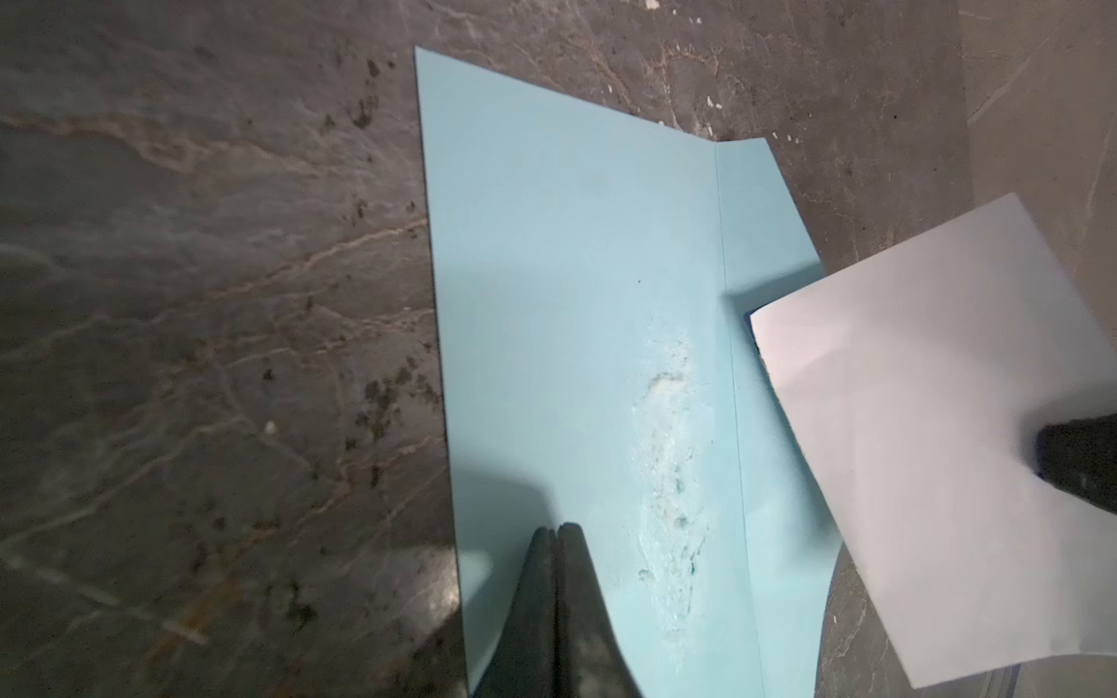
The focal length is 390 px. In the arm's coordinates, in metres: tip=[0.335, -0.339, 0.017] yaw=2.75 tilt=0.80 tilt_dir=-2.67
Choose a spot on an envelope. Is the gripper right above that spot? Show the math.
Envelope: at (948, 347)
Spot straight below the gripper: (547, 550)
Gap right in the image ~ 0.117 m
Gap up in the image ~ 0.048 m
Image right, in the arm's axes = (cos(yaw), sin(yaw)) = (cos(2.75), sin(2.75)) = (-0.924, 0.382)
Image up, in the arm's axes = (-sin(yaw), cos(yaw)) = (-0.382, -0.924)
Move = gap right * image right + gap up * image up = 0.117 * (-0.924, 0.382) + 0.048 * (-0.382, -0.924) = (-0.126, 0.000) m
Goal = tip + move = (0.335, -0.339) + (-0.126, 0.000) = (0.209, -0.339) m
Distance to move = sqrt((-0.126)**2 + 0.000**2) = 0.126 m
Lined up (within 0.02 m)? 0.126 >= 0.02, so no
